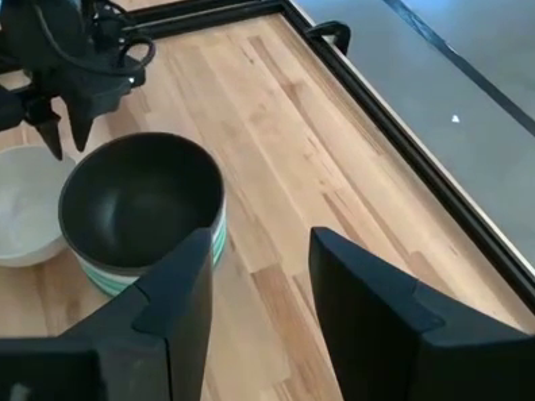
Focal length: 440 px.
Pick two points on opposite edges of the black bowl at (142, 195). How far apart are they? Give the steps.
Real span ≈ 15.2 cm
Edge pixels: (67, 239), (212, 158)
Span in pixels = √((212 − 67)² + (239 − 158)²) = 166 px
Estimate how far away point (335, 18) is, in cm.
236.8
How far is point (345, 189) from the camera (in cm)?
59.7
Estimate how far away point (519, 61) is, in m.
2.153
